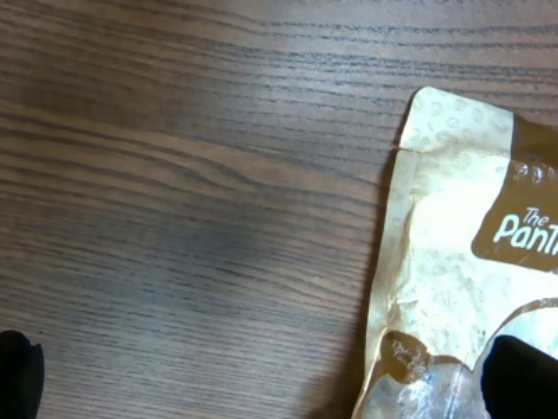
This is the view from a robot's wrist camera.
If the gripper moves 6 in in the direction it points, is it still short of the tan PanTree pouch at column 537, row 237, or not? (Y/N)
N
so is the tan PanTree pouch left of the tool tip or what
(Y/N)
N
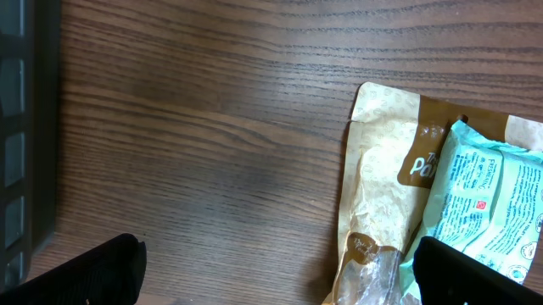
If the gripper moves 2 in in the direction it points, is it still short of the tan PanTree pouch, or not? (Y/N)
Y
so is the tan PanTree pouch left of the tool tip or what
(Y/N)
N
